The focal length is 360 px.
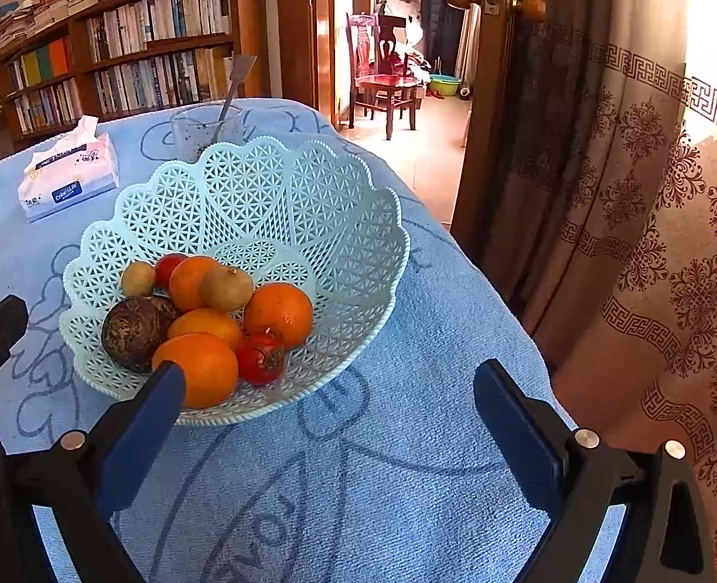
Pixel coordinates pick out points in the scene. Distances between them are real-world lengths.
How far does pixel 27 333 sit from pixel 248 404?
8.18 inches

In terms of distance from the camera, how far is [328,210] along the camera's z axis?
249 millimetres

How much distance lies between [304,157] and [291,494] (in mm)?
220

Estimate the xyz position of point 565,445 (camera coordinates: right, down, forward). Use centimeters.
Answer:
(5.0, 3.7, 7.0)

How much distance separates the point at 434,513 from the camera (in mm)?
142

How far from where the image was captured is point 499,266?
3.544 feet

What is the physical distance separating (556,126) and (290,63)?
97.4 cm

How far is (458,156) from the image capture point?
2369 mm

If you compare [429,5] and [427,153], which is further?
[429,5]

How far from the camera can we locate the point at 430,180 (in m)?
2.07

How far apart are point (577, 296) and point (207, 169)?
2.723 ft

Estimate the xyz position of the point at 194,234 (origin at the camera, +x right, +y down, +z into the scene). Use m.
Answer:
(-0.127, -0.043, 0.257)

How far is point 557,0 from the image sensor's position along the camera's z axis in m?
0.56

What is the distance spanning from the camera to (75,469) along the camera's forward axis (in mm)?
50

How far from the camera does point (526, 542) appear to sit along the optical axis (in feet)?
0.41

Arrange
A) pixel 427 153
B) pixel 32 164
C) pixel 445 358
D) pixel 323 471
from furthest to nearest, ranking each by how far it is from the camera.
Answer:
pixel 427 153
pixel 32 164
pixel 445 358
pixel 323 471

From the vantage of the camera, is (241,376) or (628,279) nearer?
(241,376)

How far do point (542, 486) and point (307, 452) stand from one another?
4.81 inches

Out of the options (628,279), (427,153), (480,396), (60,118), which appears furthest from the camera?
(427,153)

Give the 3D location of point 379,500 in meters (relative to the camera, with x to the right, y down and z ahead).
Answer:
(0.012, 0.097, 0.147)

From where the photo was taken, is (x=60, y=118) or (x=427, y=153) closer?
(x=60, y=118)

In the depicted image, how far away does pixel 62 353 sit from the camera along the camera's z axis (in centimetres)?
18.5

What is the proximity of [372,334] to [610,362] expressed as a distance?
2.103ft
